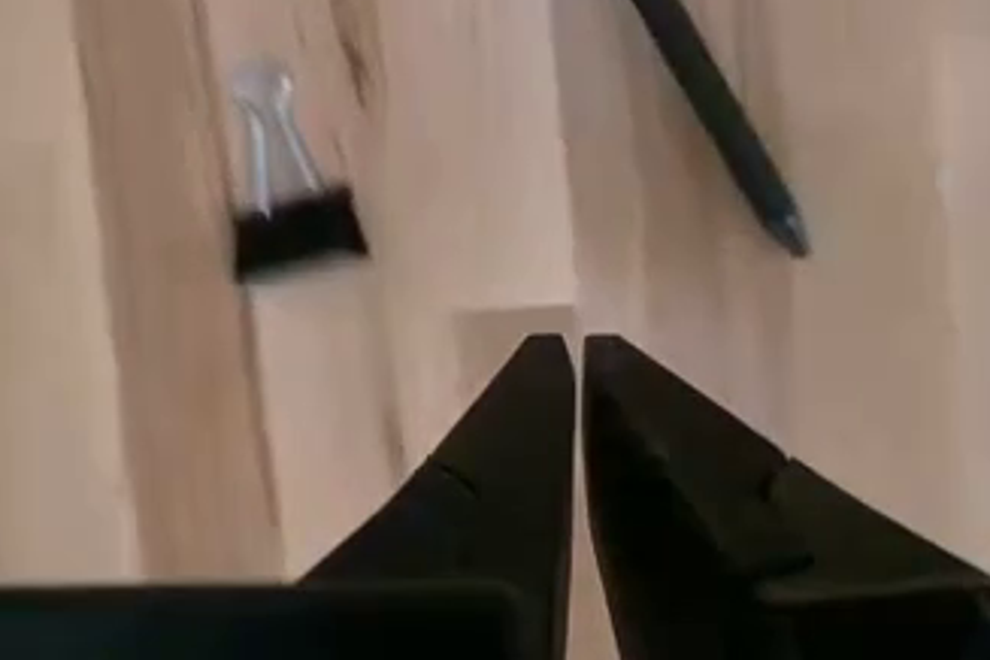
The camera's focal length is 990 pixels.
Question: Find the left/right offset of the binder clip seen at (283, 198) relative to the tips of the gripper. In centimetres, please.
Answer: Approximately 6.7 centimetres to the left.

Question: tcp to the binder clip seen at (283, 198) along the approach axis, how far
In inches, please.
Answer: 5.9 inches ahead.

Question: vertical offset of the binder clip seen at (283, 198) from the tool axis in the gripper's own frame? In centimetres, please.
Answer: It's 3.6 centimetres down in the gripper's frame.

